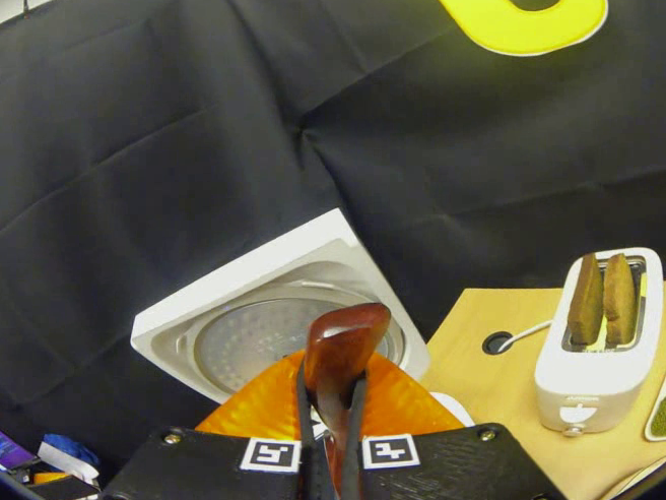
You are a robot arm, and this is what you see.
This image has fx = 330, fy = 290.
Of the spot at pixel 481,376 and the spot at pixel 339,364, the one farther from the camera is the spot at pixel 481,376.
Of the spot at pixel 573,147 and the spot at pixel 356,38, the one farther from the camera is the spot at pixel 356,38.
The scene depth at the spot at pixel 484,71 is 439 millimeters.
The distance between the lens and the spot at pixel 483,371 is 472 millimeters.
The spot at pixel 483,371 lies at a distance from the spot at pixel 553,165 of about 415 millimeters.
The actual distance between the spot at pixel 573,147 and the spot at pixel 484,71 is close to 214 millimeters.
